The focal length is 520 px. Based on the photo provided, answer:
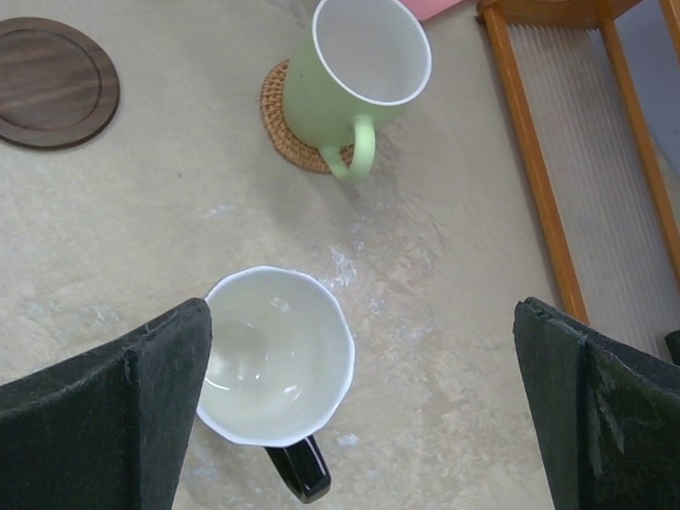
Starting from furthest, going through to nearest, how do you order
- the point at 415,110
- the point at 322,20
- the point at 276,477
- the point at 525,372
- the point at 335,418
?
the point at 415,110 → the point at 335,418 → the point at 276,477 → the point at 322,20 → the point at 525,372

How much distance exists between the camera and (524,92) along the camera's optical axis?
0.48 m

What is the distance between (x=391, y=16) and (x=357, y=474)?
1.033ft

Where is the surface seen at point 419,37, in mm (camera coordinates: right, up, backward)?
(52, 141, -332)

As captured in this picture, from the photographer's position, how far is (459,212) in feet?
1.47

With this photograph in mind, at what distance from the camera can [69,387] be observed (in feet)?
0.28

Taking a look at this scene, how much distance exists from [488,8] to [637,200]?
257 millimetres

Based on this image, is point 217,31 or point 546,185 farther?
point 546,185

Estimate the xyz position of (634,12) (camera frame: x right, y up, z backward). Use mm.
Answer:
(323, 267, -547)

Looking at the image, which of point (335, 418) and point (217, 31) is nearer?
point (335, 418)

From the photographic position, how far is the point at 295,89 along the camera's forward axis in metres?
0.34

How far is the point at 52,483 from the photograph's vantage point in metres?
0.08

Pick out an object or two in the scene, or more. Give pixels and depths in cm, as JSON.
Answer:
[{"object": "black cup", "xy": [276, 354], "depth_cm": 32.9}, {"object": "dark brown coaster", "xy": [36, 80], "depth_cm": 33.8}, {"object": "wooden rack", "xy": [568, 187], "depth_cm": 50.4}, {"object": "light green cup", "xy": [360, 62], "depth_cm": 36.5}]

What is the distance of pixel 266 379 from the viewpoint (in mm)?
332

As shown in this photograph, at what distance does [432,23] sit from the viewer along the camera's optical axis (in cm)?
48.3

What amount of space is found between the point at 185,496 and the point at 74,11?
0.33 m

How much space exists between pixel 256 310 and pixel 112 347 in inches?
7.43

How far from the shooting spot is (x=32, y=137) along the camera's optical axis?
0.33m
